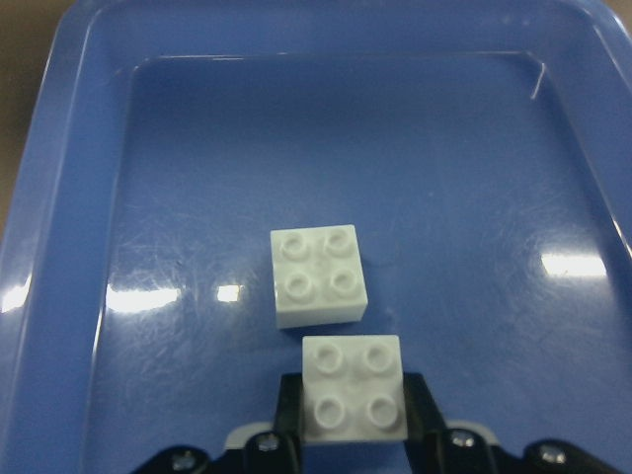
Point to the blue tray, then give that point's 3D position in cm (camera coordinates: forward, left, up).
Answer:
(58, 247), at (15.8, 8.9, -0.3)

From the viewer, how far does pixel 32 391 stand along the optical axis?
0.135m

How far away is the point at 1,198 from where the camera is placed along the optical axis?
0.635ft

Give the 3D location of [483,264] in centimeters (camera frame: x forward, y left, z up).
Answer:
(18.9, -6.8, -1.1)

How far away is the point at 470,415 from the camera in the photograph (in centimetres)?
16.1

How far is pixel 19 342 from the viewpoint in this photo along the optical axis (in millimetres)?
137

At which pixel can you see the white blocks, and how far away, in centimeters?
(353,388), 14.7 centimeters

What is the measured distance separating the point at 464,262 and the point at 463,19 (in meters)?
0.128

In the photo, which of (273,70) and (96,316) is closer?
(96,316)

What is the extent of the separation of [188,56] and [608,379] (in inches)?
9.25

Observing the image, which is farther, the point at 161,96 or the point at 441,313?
the point at 161,96

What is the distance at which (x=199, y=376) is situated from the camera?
16.2 cm

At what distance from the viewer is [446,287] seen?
18.3 centimetres

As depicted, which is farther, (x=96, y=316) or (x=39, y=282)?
(x=96, y=316)

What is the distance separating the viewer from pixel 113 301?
0.173m

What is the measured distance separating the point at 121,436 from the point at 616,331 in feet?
0.608

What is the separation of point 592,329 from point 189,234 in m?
0.164

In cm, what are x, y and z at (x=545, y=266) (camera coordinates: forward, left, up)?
(19.0, -9.5, -1.1)

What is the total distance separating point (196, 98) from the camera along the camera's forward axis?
0.222m
